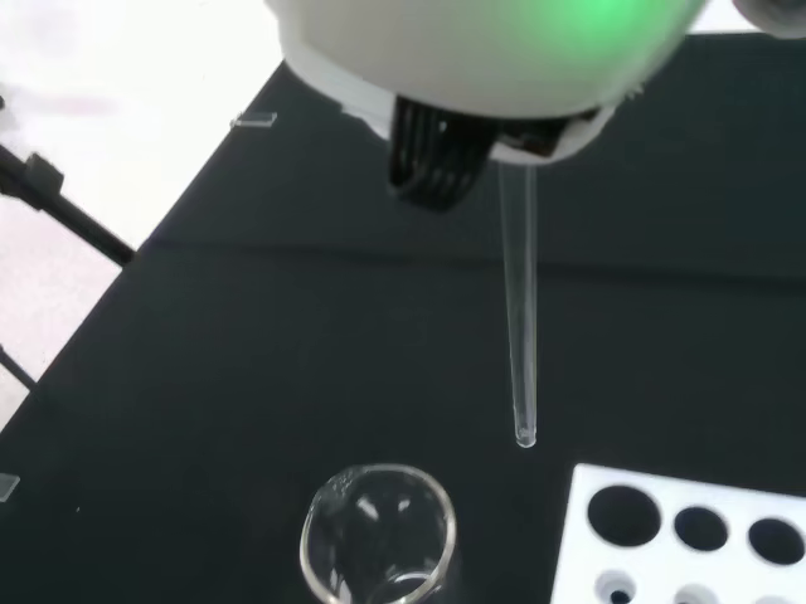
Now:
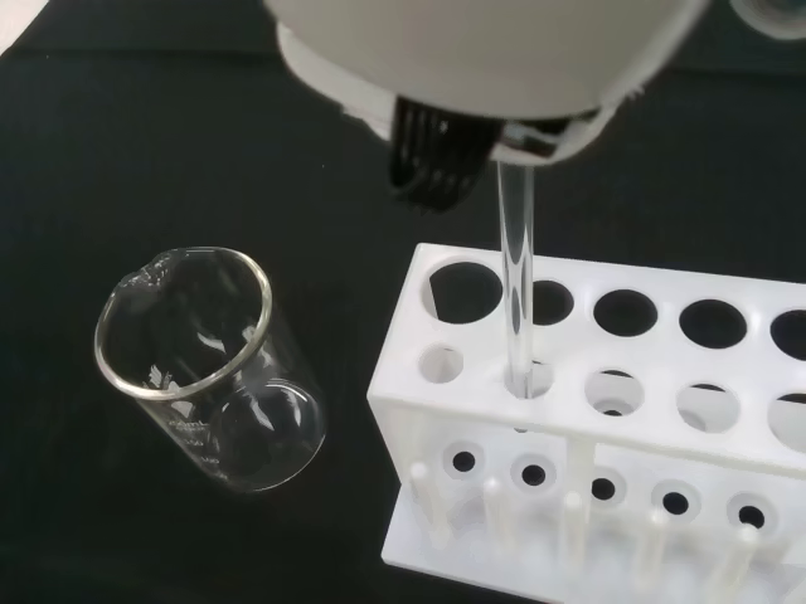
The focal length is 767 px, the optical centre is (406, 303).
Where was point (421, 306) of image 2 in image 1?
[587, 530]
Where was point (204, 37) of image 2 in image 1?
[324, 234]
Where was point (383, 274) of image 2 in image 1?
[511, 470]
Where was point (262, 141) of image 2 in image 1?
[385, 335]
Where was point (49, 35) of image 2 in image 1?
[182, 228]
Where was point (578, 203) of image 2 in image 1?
[687, 405]
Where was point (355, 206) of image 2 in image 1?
[478, 401]
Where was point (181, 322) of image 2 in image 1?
[357, 530]
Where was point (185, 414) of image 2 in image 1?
out of view
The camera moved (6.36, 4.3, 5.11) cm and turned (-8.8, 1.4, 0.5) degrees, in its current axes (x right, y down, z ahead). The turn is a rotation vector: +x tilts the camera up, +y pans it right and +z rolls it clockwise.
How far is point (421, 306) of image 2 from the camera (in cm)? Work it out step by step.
In image 1: (587, 530)
Lens distortion: small
Without the rotation = (587, 530) rotated by (8.8, -1.4, -0.5) degrees = (563, 404)
Disparity in x = 563 - 421 = 142 px
Pixels from centre = 563 - 406 = 157 px
Depth = (focal length * move right - pixels from centre * move ahead) / disparity = (767 * 6.36 - 157 * 5.11) / 142 = (4878.12 - 802.27) / 142 = 4075.85 / 142 = 28.7 cm
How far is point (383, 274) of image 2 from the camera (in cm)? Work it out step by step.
In image 1: (511, 470)
Lens distortion: small
Without the rotation = (511, 470) rotated by (8.8, -1.4, -0.5) degrees = (491, 349)
Disparity in x = 491 - 383 = 108 px
Pixels from centre = 491 - 406 = 85 px
Depth = (focal length * move right - pixels from centre * move ahead) / disparity = (767 * 6.36 - 85 * 5.11) / 108 = (4878.12 - 434.35) / 108 = 4443.77 / 108 = 41.1 cm
